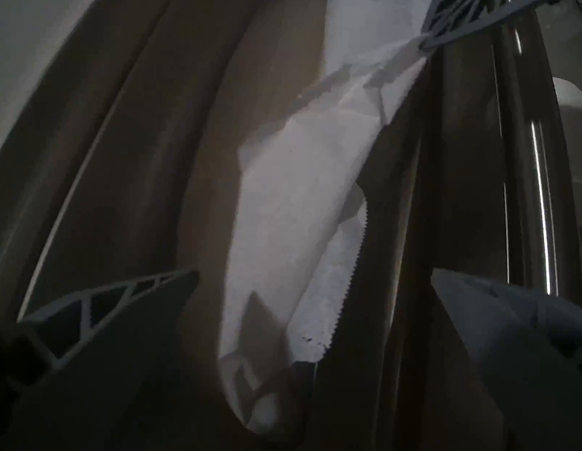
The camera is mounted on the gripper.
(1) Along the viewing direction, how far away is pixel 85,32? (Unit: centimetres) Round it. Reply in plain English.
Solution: Pixel 85,32 appears at a camera distance of 12 centimeters.
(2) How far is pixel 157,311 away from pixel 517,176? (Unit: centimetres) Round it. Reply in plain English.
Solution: Taking depth into account, pixel 157,311 and pixel 517,176 are 20 centimeters apart.
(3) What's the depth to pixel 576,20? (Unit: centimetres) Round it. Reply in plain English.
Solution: Looking through the camera, pixel 576,20 is about 79 centimeters away.
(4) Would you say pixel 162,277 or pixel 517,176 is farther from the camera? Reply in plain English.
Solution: Of pixel 162,277 and pixel 517,176, the one sitting further away is pixel 517,176.
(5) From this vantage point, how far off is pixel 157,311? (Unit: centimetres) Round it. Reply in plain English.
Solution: The estimated depth of pixel 157,311 from the camera is 9 centimeters.
